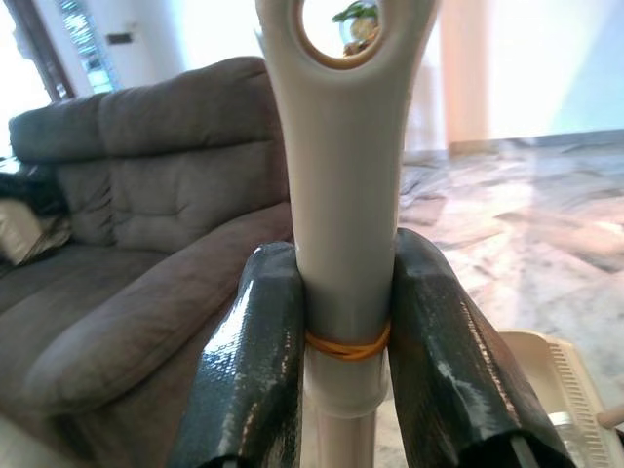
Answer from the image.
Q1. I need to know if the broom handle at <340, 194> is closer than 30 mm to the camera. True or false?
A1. False.

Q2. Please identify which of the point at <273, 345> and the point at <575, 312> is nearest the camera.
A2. point at <273, 345>

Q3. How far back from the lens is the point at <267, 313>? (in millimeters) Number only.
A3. 65

